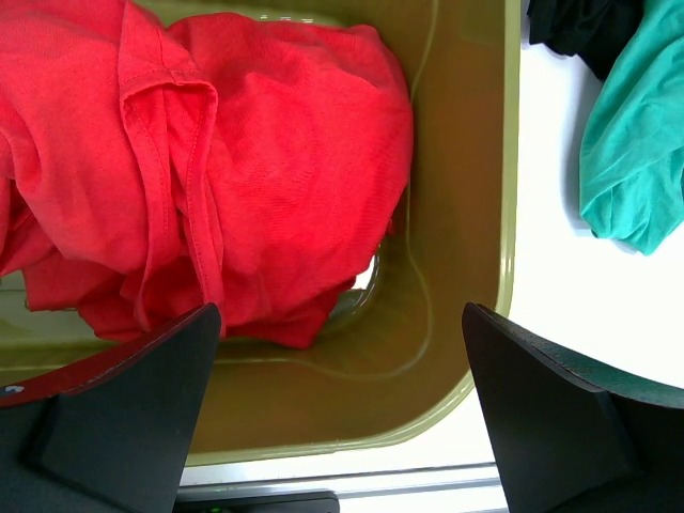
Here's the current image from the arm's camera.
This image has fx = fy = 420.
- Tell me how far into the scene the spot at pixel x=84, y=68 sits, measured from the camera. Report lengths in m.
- about 0.187 m
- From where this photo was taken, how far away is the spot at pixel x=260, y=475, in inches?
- about 13.3 in
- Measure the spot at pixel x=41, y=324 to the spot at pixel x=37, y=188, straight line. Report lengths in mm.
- about 143 mm
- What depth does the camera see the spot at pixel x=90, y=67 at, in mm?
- about 188 mm
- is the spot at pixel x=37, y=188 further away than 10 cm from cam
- yep
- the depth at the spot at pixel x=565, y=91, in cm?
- about 37.7 cm
